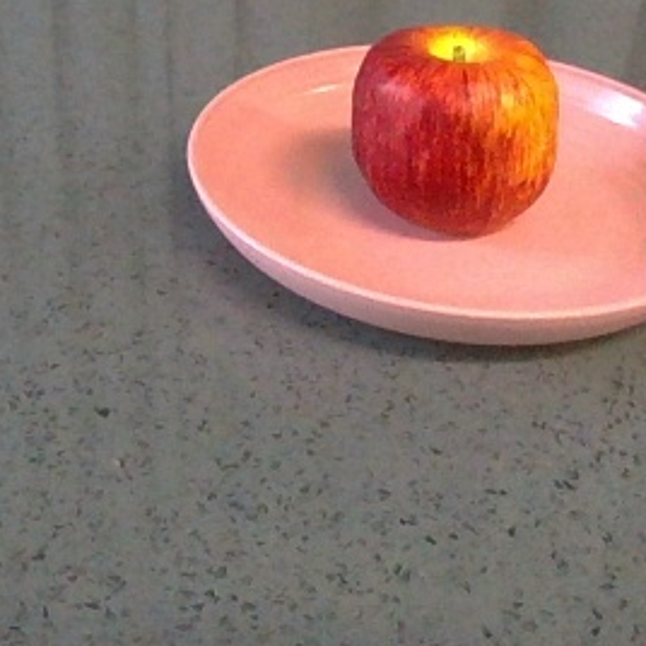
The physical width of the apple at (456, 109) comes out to 66 millimeters.
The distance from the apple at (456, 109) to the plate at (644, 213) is 94 millimeters.
